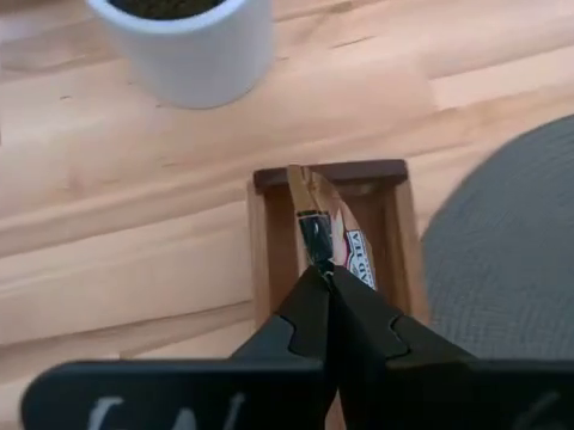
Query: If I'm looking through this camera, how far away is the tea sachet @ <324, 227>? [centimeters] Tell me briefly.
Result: Seen from the camera, the tea sachet @ <324, 227> lies at a depth of 10.7 cm.
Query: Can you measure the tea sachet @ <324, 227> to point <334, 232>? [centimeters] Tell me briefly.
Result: The estimated distance from point <334, 232> to the tea sachet @ <324, 227> is 0.5 cm.
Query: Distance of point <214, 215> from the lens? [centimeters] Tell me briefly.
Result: The depth of point <214, 215> is 23.3 cm.
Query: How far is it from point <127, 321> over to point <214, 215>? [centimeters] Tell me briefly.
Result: Point <127, 321> and point <214, 215> sit about 7.8 cm from each other.
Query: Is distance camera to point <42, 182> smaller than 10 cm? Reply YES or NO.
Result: NO.
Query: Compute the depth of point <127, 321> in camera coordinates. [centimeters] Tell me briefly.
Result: Relative to the camera, point <127, 321> sits at a depth of 21.9 cm.
